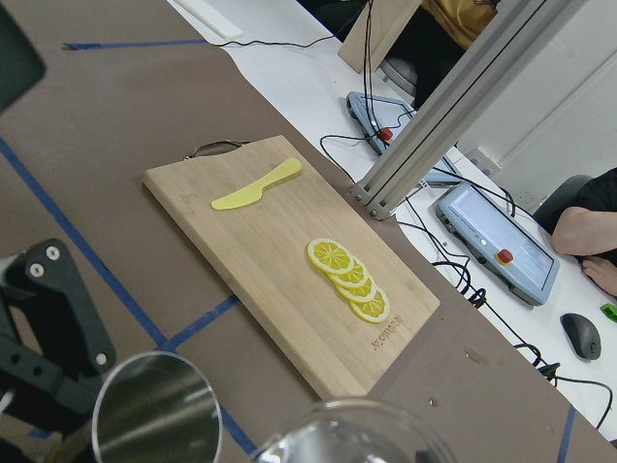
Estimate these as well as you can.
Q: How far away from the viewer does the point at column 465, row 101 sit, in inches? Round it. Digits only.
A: 21
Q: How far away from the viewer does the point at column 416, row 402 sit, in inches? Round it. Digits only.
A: 19
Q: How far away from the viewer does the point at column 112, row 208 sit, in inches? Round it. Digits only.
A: 18
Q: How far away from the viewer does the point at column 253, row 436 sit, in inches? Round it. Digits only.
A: 15
